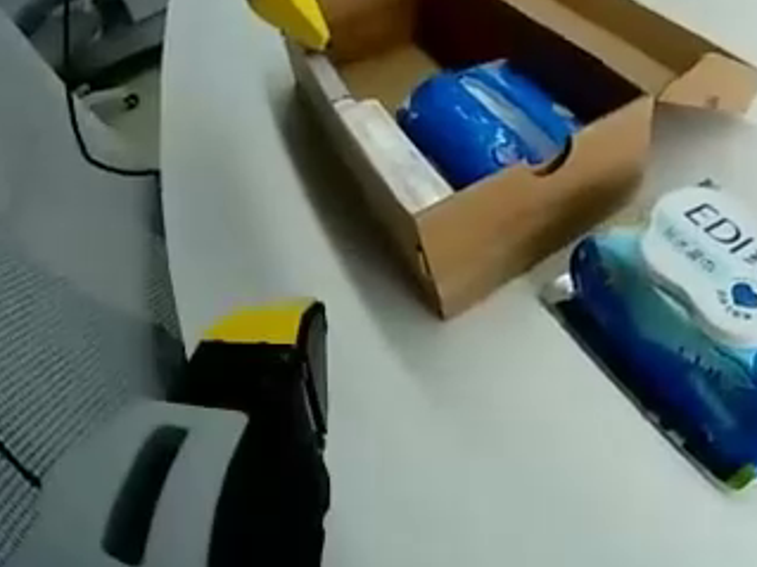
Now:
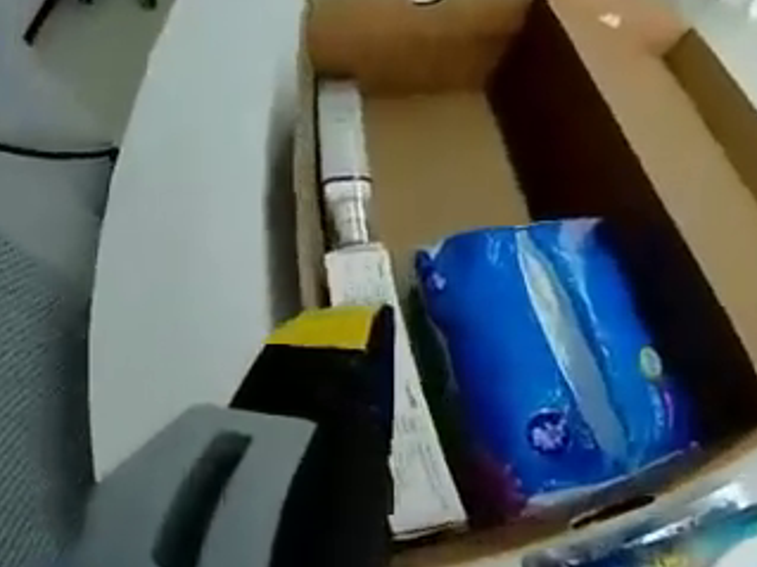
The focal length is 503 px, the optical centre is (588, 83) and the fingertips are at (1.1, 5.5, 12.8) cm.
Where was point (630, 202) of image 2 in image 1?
[528, 45]
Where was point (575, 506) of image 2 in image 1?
[527, 166]
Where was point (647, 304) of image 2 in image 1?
[551, 88]
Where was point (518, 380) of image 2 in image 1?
[479, 134]
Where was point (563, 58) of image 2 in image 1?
out of view
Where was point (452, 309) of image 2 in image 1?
[428, 122]
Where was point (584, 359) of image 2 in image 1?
[518, 114]
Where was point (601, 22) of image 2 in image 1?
out of view
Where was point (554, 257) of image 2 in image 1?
[484, 78]
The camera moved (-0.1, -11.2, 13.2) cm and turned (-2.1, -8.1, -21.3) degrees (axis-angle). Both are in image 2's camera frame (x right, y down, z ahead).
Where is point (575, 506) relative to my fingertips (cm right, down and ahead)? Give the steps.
Same point in image 1: (527, 166)
Lens distortion: too large to triangulate
Estimated depth ≈ 13.4 cm
Right of the camera ≈ -0.5 cm
Down from the camera ≈ 15.4 cm
From the fingertips = (right, down, depth) - fingertips = (-0.5, 15.4, 13.4) - (1.1, 5.5, 12.8) = (-1.6, 9.9, 0.6) cm
If I closed now, would that point be between the fingertips? no
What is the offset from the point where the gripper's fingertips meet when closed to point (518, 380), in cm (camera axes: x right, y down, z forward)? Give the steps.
Same point in image 1: (479, 134)
Lens distortion: too large to triangulate
Estimated depth ≈ 16.8 cm
Right of the camera ≈ -2.7 cm
Down from the camera ≈ 11.5 cm
From the fingertips = (right, down, depth) - fingertips = (-2.7, 11.5, 16.8) - (1.1, 5.5, 12.8) = (-3.8, 6.0, 4.0) cm
If I closed now, would that point be between the fingertips? no
